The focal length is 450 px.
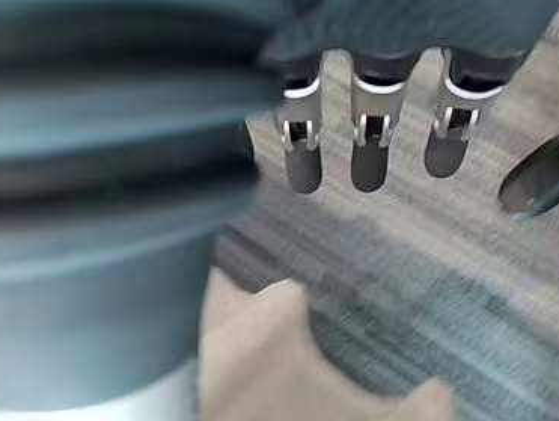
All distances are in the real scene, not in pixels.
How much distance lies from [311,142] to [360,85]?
38mm

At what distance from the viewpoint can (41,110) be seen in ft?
0.159

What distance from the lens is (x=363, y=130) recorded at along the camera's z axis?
0.576ft

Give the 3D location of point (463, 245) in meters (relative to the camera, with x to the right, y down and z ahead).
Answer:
(0.240, 0.045, 0.579)

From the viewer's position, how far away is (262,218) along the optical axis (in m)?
0.694

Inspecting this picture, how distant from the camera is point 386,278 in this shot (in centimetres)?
61.5

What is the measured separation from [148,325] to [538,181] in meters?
0.565

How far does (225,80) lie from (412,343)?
1.984 feet

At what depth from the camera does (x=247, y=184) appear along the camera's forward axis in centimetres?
6.5

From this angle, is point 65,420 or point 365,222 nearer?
point 65,420

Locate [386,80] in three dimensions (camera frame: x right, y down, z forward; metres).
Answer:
(0.034, -0.041, 0.146)

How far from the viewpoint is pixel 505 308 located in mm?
559

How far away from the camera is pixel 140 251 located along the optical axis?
5.7 cm

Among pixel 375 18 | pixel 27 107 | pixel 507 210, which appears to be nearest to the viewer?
pixel 27 107

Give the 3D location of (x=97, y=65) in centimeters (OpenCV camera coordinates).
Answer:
(-1.9, -1.5, 5.0)

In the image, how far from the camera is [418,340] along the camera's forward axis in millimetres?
597

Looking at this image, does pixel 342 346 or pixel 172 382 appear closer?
pixel 172 382

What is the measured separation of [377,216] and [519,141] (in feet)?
0.650

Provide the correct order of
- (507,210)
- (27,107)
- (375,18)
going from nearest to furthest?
(27,107) < (375,18) < (507,210)

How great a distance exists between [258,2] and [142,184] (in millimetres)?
27

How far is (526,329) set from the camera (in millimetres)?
549

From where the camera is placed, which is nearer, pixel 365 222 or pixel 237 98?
pixel 237 98

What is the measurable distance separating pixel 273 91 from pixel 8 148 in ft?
0.111
